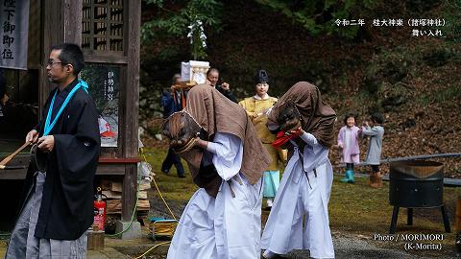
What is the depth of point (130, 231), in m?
9.83
